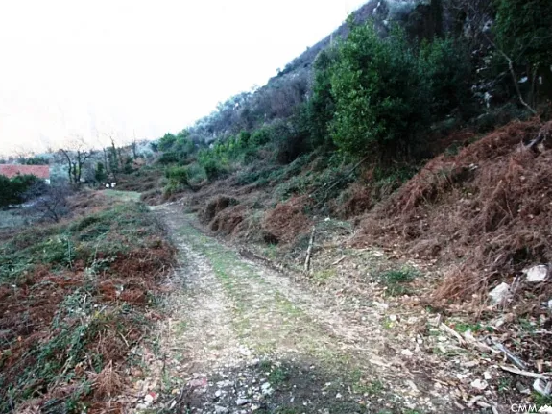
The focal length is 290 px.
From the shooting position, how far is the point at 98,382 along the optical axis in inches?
121

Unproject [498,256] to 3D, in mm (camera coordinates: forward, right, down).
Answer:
(4085, 3148, 707)

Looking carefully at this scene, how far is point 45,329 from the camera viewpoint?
13.1ft

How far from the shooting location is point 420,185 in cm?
687

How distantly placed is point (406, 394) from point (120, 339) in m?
3.52

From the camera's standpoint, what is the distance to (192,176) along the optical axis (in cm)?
2699

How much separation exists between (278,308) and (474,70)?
13858 millimetres

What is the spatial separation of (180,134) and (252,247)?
2076 inches

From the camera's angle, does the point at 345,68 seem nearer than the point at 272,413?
No

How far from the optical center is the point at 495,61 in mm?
10905

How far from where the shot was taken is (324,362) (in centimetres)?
329

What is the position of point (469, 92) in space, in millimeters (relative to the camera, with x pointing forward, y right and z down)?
(11773, 7822, -4602)

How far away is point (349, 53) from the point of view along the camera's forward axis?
8.54 meters

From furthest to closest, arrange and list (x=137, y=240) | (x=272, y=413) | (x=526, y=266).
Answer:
1. (x=137, y=240)
2. (x=526, y=266)
3. (x=272, y=413)

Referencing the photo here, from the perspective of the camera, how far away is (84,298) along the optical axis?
15.6ft

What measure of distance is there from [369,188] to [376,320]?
506 centimetres

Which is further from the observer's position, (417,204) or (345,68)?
(345,68)

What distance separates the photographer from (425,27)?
55.6ft

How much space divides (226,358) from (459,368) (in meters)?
2.59

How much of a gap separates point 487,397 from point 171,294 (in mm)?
5067

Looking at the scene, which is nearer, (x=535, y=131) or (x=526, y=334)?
(x=526, y=334)

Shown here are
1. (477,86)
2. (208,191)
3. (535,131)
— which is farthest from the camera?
(208,191)

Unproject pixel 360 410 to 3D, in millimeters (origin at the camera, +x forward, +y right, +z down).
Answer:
(2594, 759, 1830)
